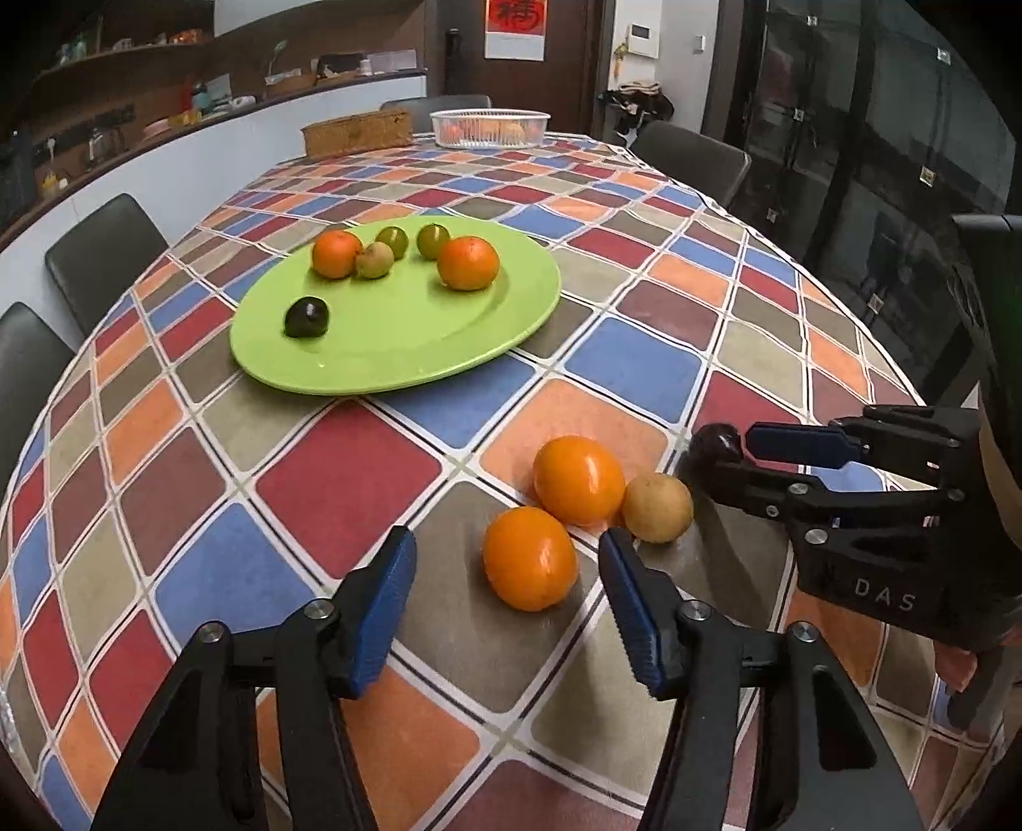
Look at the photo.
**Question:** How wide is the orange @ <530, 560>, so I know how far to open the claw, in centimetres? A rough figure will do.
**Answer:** 3 cm.

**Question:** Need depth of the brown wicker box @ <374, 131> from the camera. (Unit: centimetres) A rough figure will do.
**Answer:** 65 cm.

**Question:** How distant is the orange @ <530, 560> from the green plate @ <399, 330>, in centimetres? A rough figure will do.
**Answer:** 16 cm.

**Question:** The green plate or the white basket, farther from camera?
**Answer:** The white basket.

